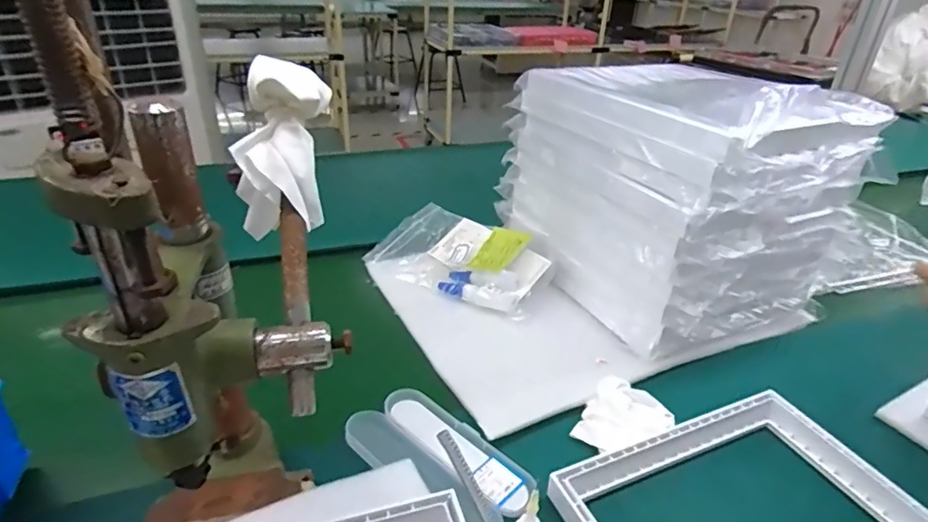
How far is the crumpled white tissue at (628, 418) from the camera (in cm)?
53.7
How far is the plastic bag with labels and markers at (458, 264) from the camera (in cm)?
79.5
